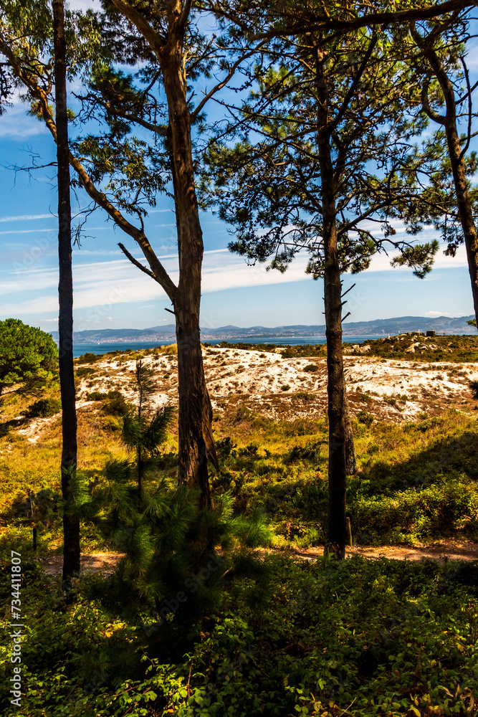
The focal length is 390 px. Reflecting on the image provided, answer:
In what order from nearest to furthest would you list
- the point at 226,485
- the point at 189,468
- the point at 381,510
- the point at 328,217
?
the point at 189,468
the point at 328,217
the point at 381,510
the point at 226,485

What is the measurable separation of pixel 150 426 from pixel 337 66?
8187 millimetres

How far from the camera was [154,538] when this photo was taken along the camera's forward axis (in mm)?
3291

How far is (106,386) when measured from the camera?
958 inches

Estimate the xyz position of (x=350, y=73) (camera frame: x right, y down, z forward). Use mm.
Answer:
(2177, -5582, 7582)

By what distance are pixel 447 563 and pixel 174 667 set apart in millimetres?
4654

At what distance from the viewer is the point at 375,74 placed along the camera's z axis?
711 cm

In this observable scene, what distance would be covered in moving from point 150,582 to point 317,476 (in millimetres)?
9589

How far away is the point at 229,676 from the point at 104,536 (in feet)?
5.22

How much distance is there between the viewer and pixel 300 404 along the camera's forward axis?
20.5 meters

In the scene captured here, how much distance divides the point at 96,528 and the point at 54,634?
8.00 ft

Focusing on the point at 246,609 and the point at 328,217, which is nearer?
the point at 246,609

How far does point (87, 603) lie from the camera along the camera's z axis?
5.30 m

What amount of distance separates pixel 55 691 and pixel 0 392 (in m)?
16.5

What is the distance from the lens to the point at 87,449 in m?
16.2

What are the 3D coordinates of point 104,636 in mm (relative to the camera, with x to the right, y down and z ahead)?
(-1611, 3320, 4625)

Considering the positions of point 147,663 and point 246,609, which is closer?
point 147,663

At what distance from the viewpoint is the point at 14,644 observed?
4.36m

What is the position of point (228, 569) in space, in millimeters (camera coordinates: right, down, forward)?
(-95, 1994, 3656)

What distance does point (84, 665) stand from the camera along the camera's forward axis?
3.30 m

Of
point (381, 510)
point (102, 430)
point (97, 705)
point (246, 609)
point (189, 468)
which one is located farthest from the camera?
point (102, 430)

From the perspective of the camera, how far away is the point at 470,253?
214 inches

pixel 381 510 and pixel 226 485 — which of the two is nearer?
pixel 381 510
